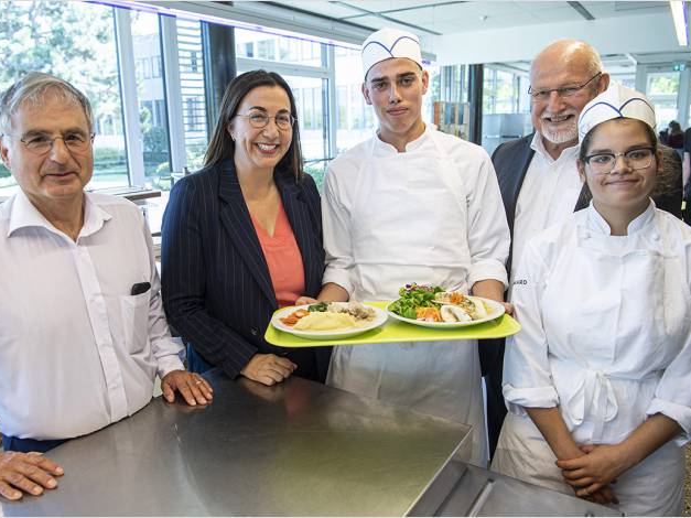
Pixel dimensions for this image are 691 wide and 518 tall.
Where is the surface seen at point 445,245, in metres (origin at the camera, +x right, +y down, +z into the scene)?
(0.34, -0.05, 1.88)

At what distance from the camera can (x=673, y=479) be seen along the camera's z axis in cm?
150

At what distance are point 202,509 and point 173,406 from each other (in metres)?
0.47

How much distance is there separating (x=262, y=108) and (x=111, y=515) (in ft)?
3.87

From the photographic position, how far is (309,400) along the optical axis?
1.46 meters

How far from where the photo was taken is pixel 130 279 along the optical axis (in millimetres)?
1450

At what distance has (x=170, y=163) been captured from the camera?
5.74m

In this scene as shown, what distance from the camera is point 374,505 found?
3.41ft

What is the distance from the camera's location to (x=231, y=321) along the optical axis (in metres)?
1.69

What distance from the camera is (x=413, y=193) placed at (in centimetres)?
191

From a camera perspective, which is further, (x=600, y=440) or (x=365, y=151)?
(x=365, y=151)

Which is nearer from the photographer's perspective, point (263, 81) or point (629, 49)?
point (263, 81)

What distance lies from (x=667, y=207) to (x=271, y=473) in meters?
1.52

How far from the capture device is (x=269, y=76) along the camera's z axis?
5.74 feet

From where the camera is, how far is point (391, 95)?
1.86m

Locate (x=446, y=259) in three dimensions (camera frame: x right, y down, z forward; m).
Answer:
(0.34, 0.00, 1.88)

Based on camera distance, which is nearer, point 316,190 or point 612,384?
point 612,384

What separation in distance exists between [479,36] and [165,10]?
24.9ft

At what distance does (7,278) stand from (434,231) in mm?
1251

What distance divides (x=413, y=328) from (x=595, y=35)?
8513 mm

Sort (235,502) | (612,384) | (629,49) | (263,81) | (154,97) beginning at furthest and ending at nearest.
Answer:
(629,49) → (154,97) → (263,81) → (612,384) → (235,502)

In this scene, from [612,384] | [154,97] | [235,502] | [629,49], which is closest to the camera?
[235,502]

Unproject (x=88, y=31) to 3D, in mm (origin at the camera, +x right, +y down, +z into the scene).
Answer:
(-2180, -1932, 4637)
